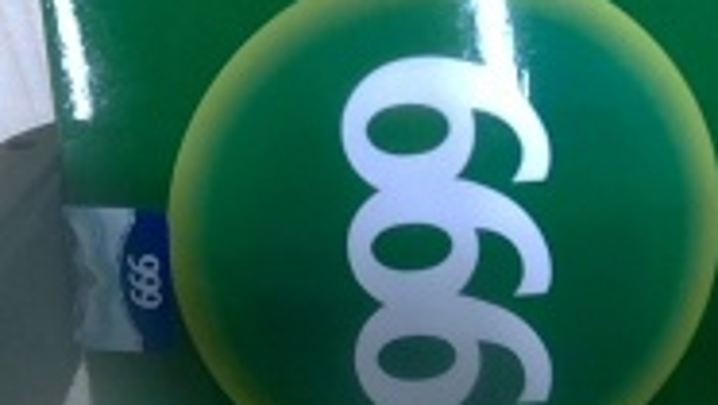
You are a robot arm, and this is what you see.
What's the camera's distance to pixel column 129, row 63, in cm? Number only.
7.9
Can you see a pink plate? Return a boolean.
False
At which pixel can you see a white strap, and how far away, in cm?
White strap not visible
